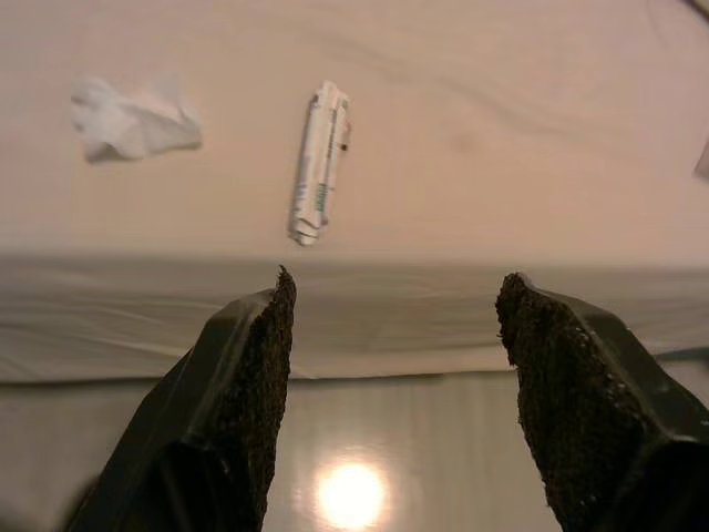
Do you know how wide the tube is?

Roughly 1.2 inches.

